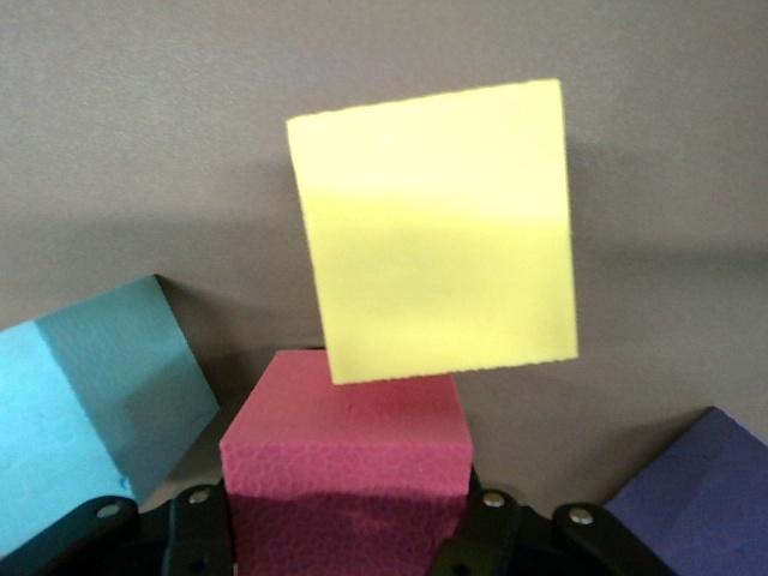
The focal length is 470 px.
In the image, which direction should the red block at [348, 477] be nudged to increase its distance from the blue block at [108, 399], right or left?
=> right
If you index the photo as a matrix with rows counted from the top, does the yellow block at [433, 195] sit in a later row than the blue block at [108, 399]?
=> no
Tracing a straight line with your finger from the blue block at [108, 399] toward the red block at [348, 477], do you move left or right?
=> right
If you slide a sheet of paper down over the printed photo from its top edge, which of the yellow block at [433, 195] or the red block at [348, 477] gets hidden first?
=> the yellow block
